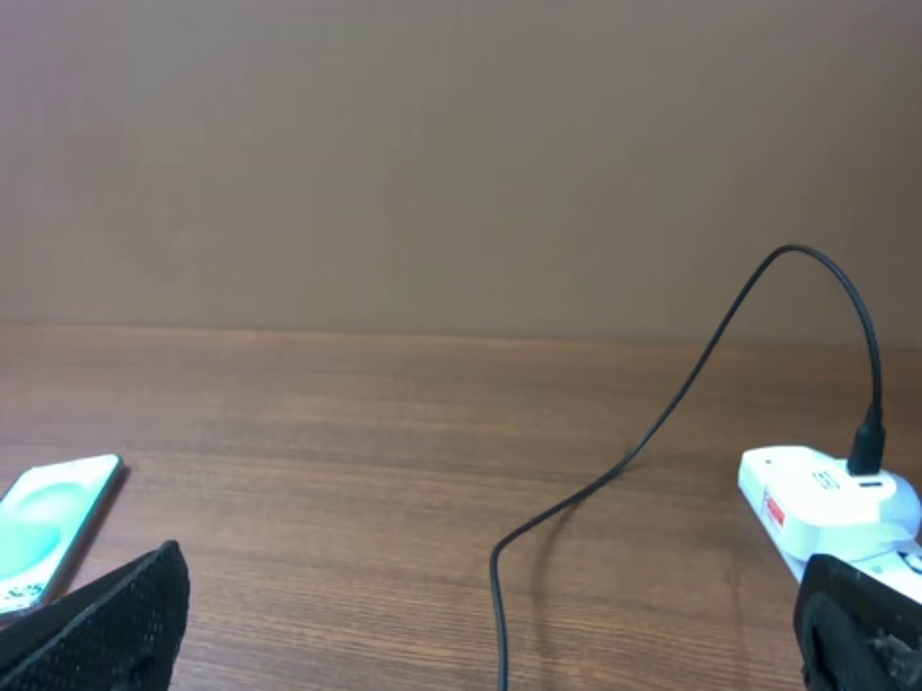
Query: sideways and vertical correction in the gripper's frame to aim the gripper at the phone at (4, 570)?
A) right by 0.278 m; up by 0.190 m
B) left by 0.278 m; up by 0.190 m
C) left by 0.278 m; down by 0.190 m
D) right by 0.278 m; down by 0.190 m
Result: C
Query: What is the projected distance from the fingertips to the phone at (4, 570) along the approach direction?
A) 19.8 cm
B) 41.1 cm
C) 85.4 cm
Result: A
